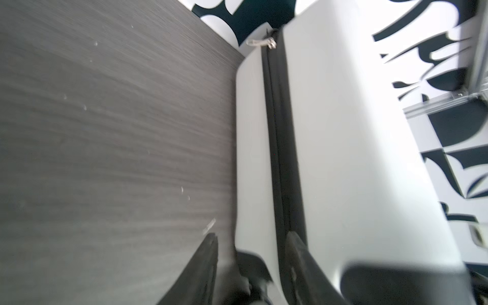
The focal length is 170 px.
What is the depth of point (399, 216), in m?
0.12
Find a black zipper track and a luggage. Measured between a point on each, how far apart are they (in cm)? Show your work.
Black zipper track: pixel (285, 177), depth ≈ 18.4 cm
Luggage: pixel (334, 181), depth ≈ 15.0 cm
Offset across the image ≈ 3.6 cm
Depth offset = 18.4 - 15.0 = 3.4 cm
Straight-line distance = √(offset across the image² + depth offset²) = √(3.6² + 3.4²) = 5.0 cm
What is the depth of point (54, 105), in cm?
14.9
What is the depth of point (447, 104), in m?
0.61
